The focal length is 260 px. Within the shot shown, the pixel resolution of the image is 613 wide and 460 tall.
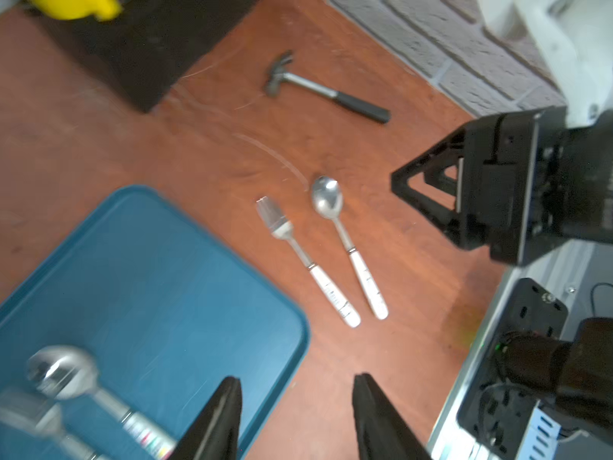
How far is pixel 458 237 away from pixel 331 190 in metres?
0.18

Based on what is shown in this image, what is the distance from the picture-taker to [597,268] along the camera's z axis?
37.2 centimetres

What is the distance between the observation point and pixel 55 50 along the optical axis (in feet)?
1.01

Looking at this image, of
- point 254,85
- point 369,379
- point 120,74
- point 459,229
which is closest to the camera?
point 369,379

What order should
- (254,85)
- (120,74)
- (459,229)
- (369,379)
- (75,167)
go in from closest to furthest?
(369,379)
(459,229)
(120,74)
(75,167)
(254,85)

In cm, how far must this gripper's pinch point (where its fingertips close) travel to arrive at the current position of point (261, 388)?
20.6

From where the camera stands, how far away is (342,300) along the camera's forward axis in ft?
0.98

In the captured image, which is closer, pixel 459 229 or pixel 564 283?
pixel 459 229

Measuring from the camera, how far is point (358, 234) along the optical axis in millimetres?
322

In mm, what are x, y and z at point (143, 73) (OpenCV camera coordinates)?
(-181, -163, 284)

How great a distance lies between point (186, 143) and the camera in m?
0.31

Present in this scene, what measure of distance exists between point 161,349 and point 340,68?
1.302ft

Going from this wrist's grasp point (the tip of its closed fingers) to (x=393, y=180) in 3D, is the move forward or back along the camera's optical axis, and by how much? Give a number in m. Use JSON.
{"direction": "forward", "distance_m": 0.102}

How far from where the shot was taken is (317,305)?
0.30 metres

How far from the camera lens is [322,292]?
0.984 feet

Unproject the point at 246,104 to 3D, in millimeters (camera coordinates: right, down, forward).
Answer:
(-77, -152, 333)

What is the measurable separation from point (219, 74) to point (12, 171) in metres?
0.25

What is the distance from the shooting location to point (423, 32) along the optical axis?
0.41 m

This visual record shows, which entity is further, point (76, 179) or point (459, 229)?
point (76, 179)

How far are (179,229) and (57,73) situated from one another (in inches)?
9.22

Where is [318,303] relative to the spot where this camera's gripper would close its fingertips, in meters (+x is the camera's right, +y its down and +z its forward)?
(0.016, 0.029, 0.202)

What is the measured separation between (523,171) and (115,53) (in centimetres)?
34.1

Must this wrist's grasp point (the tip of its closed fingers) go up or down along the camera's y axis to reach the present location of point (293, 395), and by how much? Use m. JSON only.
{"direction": "down", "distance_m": 0.114}

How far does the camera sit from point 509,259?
14.0cm

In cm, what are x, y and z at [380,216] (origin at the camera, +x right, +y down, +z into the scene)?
(9.4, -1.5, 33.1)

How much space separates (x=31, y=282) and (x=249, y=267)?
0.693 ft
